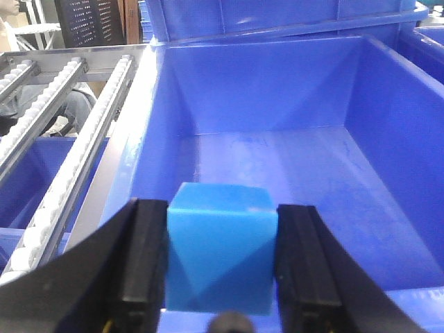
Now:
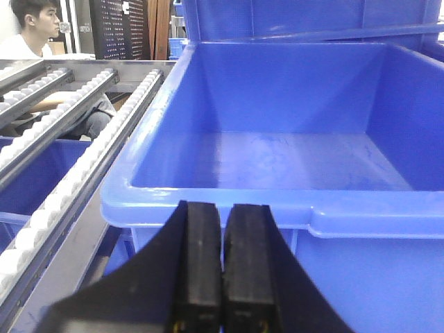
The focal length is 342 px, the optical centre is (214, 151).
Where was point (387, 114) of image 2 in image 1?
[365, 111]
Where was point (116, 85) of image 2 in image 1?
[86, 74]
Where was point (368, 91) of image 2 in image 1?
[345, 85]
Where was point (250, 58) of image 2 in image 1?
[222, 60]
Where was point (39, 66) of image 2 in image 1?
[1, 59]
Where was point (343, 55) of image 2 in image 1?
[319, 51]
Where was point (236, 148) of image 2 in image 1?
[216, 154]
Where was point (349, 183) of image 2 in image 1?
[329, 189]
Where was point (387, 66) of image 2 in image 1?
[364, 60]
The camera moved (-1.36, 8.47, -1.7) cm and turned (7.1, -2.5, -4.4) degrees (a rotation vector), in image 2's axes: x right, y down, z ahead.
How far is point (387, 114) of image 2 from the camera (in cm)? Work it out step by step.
Same point in image 1: (365, 111)
Lens distortion: small
With the camera's turn undone = (365, 111) rotated by (-7.1, 2.5, 4.4) degrees = (383, 166)
Parallax in y = 166 - 114 = 52 px
Pixels from centre = 166 - 151 = 15 px
Depth = (focal length * move down - pixels from centre * move ahead) / parallax = (342 * 8.47 - 15 * (-1.7)) / 52 = (2896.74 - (-25.5)) / 52 = 2922.24 / 52 = 56.2 cm
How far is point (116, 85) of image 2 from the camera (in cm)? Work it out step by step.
Same point in image 1: (86, 74)
Lens distortion: small
With the camera's turn undone = (86, 74) rotated by (-7.1, 2.5, 4.4) degrees = (110, 110)
Parallax in y = 110 - 85 = 25 px
Pixels from centre = 110 - 151 = -41 px
Depth = (focal length * move down - pixels from centre * move ahead) / parallax = (342 * 8.47 - (-41) * (-1.7)) / 25 = (2896.74 - 69.7) / 25 = 2827.04 / 25 = 113.1 cm
